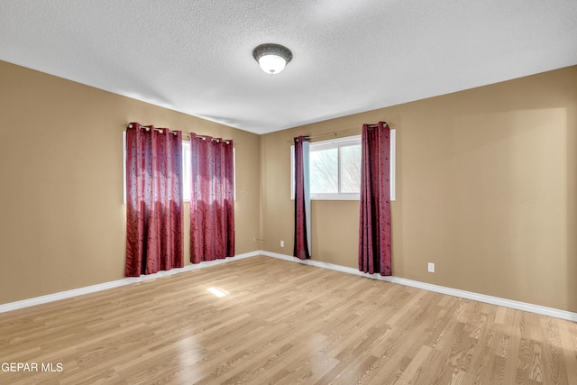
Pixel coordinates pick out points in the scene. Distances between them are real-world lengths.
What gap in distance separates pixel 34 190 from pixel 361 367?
3.66 meters

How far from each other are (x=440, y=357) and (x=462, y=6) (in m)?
2.57

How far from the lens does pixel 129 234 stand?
3.54 metres

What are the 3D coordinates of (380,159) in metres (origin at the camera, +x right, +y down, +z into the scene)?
(1.34, -0.48, 3.79)

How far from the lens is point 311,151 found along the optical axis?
4.79 m

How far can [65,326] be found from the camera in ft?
7.89

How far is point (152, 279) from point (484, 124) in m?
4.77

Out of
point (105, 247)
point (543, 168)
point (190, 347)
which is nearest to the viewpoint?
point (190, 347)

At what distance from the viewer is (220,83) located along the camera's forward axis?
3111 mm

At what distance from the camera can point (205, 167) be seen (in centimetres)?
443

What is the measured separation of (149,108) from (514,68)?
449 cm

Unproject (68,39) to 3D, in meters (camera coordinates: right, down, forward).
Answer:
(-1.90, -1.32, 2.26)

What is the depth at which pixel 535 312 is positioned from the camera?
108 inches

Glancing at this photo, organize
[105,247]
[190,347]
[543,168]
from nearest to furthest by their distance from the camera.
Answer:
1. [190,347]
2. [543,168]
3. [105,247]

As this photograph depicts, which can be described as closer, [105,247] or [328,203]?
[105,247]

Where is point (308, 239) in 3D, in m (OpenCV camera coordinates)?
(0.36, 0.84, 4.69)

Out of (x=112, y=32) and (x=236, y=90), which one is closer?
(x=112, y=32)

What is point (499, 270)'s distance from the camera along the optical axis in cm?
297

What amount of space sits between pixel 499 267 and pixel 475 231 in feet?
1.46

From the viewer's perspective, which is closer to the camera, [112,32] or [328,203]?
[112,32]

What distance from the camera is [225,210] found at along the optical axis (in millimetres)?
4730

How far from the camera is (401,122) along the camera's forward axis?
146 inches

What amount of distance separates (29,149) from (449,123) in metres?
4.88
